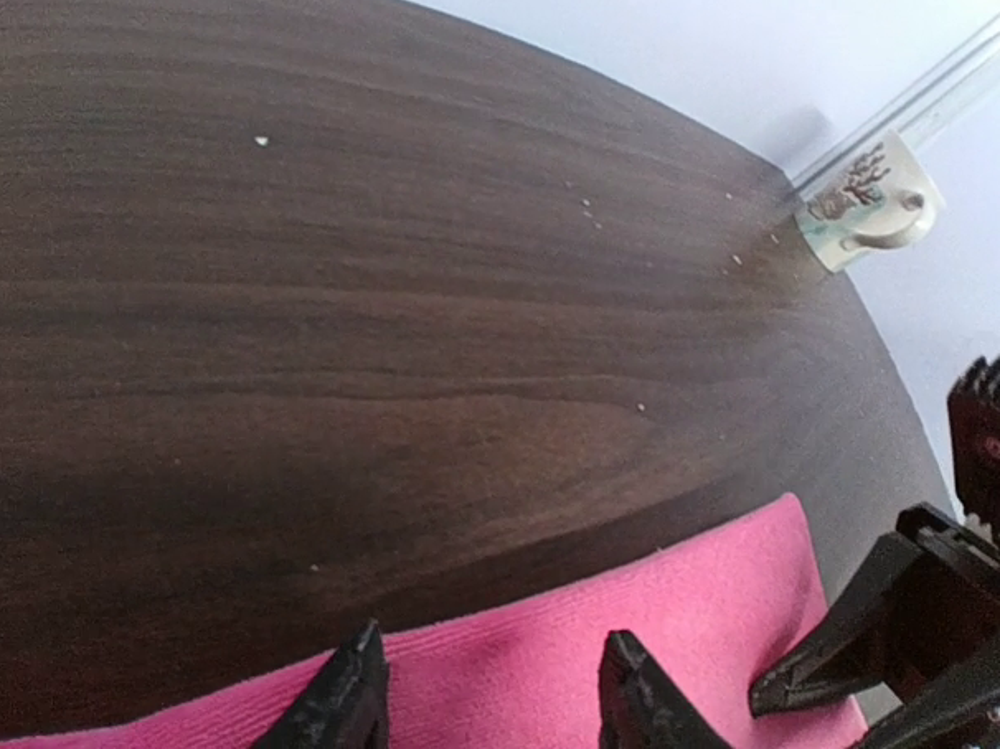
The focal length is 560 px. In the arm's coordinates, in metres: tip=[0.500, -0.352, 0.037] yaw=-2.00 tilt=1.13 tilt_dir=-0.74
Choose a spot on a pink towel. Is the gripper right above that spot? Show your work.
Pink towel: pixel (499, 678)
Where the gripper would land: (454, 662)
Gap right in the picture ≈ 0.011 m
Gap up in the picture ≈ -0.003 m
Picture right, in the arm's axes = (cos(yaw), sin(yaw)) = (cos(-2.00), sin(-2.00)) = (-0.416, -0.909)
Picture up, in the arm's axes = (-sin(yaw), cos(yaw)) = (0.909, -0.416)
Move = gap right · picture right + gap up · picture up = 0.011 · (-0.416, -0.909) + (-0.003) · (0.909, -0.416) = (-0.007, -0.009) m
Goal = tip + move = (0.500, -0.352) + (-0.007, -0.009) = (0.493, -0.361) m
Distance to move = √((-0.007)² + (-0.009)²) = 0.011 m
Lined up (within 0.02 m)? 0.011 < 0.02, so yes
